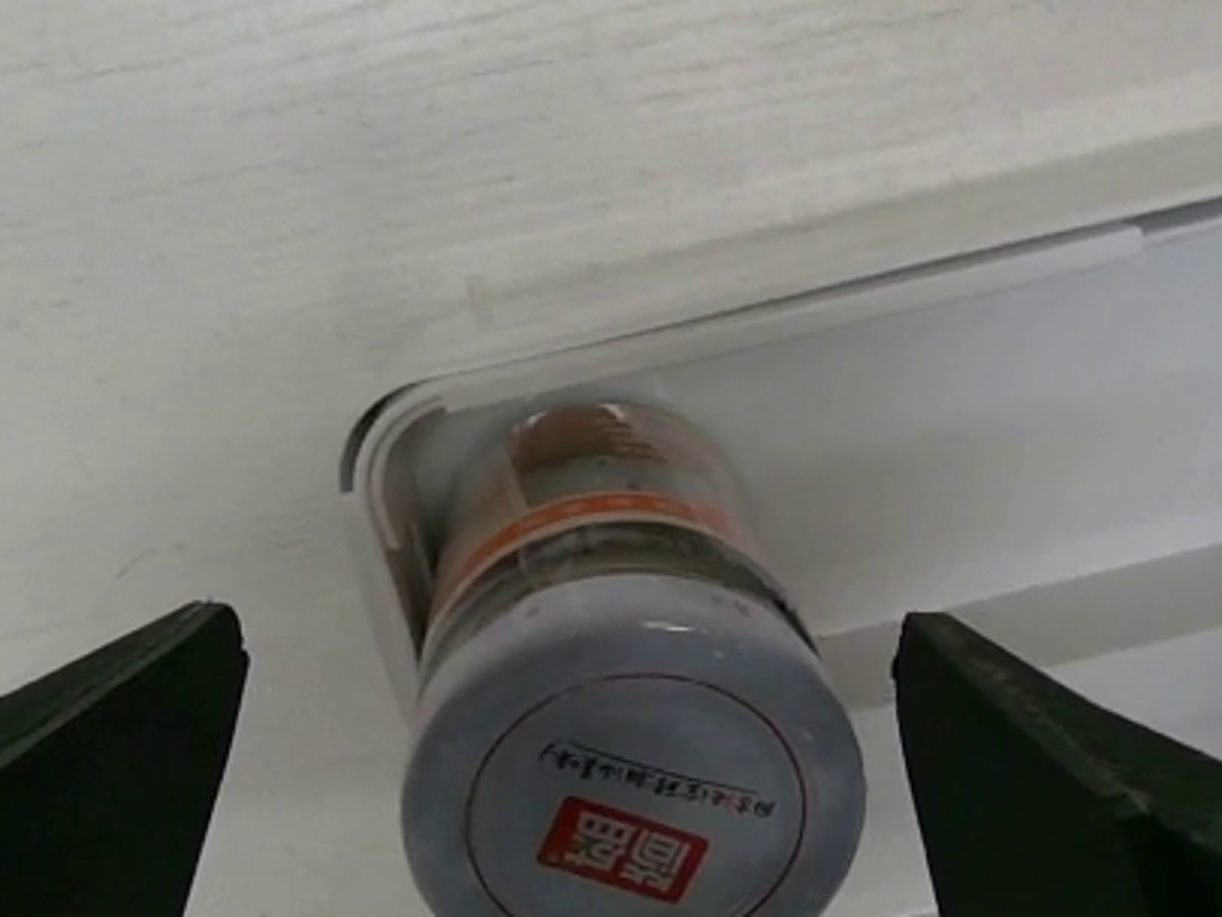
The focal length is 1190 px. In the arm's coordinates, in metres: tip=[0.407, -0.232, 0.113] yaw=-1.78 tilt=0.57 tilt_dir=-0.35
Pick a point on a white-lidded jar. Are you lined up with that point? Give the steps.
White-lidded jar: at (632, 809)
Going straight down, the gripper lands at: (562, 636)
Offset right in the picture ~ 0.009 m
Offset up in the picture ~ -0.022 m
Picture right, in the arm's axes = (cos(yaw), sin(yaw)) = (cos(-1.78), sin(-1.78)) = (-0.208, -0.978)
Picture up, in the arm's axes = (-sin(yaw), cos(yaw)) = (0.978, -0.208)
Move = offset right * picture right + offset up * picture up = 0.009 * (-0.208, -0.978) + (-0.022) * (0.978, -0.208) = (-0.023, -0.004) m
Target = tip + move = (0.407, -0.232) + (-0.023, -0.004) = (0.384, -0.236) m
Length of the move = sqrt((-0.023)**2 + (-0.004)**2) = 0.023 m
Lined up (within 0.02 m)? 0.023 >= 0.02, so no
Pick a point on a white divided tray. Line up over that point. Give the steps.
White divided tray: at (1066, 444)
Going straight down, the gripper lands at: (562, 636)
Offset right in the picture ~ 0.108 m
Offset up in the picture ~ -0.002 m
Picture right, in the arm's axes = (cos(yaw), sin(yaw)) = (cos(-1.78), sin(-1.78)) = (-0.208, -0.978)
Picture up, in the arm's axes = (-sin(yaw), cos(yaw)) = (0.978, -0.208)
Move = offset right * picture right + offset up * picture up = 0.108 * (-0.208, -0.978) + (-0.002) * (0.978, -0.208) = (-0.024, -0.105) m
Target = tip + move = (0.407, -0.232) + (-0.024, -0.105) = (0.383, -0.337) m
Length of the move = sqrt((-0.024)**2 + (-0.105)**2) = 0.108 m
Lined up already (within 0.02 m)? 0.108 >= 0.02, so no
